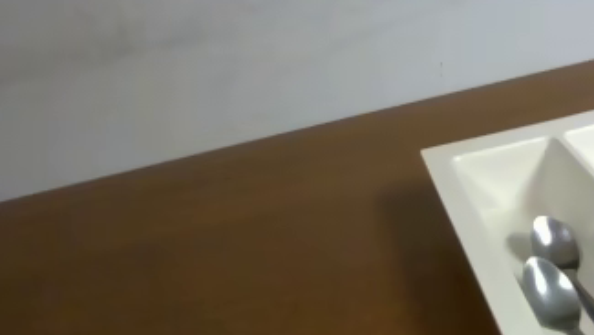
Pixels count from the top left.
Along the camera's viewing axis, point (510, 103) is 22.1 inches out.
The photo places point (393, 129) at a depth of 22.7 inches.
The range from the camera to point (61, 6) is 23.0 inches.
